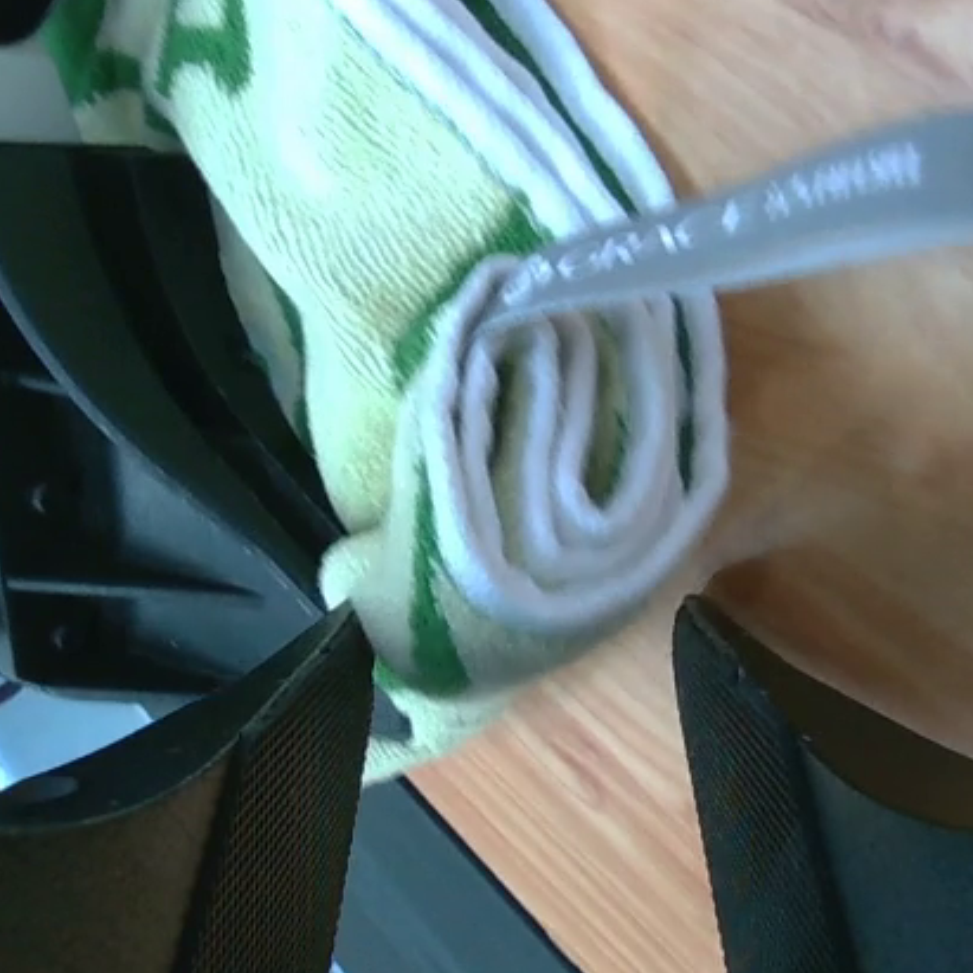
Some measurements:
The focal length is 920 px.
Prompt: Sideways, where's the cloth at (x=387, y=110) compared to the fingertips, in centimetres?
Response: left 1.9

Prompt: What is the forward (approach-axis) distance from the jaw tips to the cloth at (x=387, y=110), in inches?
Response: 1.7

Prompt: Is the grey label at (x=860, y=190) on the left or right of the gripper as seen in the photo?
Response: right

